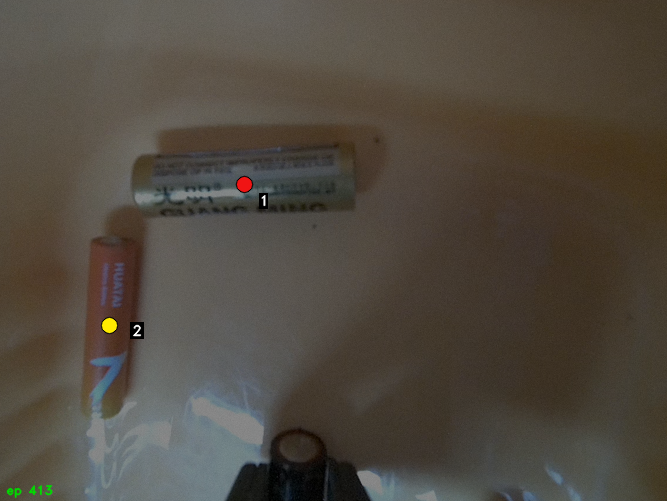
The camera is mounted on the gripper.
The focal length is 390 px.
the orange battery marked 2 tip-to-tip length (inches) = 1.8
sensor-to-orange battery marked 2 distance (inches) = 3.7
